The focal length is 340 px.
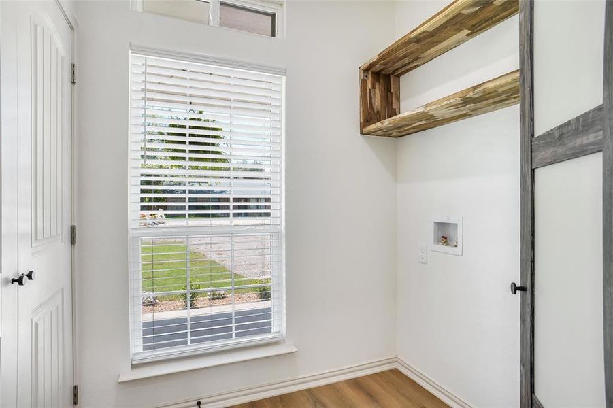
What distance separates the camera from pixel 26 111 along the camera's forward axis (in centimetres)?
122

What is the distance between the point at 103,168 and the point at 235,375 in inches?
54.5

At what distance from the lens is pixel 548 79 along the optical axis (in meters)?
0.94

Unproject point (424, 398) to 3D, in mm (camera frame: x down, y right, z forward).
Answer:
(1183, 719, 2082)

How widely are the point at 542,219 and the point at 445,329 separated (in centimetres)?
132

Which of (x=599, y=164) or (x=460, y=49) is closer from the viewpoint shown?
(x=599, y=164)

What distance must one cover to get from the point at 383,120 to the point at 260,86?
869 millimetres

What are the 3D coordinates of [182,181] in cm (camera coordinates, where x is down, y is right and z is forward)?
(-13, -71, 196)

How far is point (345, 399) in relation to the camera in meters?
2.08

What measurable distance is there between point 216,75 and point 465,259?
1.79 meters

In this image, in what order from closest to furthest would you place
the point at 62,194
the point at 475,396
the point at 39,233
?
the point at 39,233, the point at 62,194, the point at 475,396

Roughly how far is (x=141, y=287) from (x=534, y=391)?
1.83 m

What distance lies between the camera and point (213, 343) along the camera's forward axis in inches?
80.9

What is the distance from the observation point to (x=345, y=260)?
233 centimetres

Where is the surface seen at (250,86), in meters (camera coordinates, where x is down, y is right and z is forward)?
(-0.72, -0.34, 2.09)

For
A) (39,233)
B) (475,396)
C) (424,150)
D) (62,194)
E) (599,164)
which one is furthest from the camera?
(424,150)

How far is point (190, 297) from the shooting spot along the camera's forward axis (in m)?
2.00

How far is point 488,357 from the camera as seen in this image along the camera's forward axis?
1.80 meters

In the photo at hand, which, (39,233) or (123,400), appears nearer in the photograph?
(39,233)

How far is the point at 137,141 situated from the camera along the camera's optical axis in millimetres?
1883

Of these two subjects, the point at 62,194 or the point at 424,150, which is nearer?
the point at 62,194

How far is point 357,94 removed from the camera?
2.35 m

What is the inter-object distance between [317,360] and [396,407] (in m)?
0.54
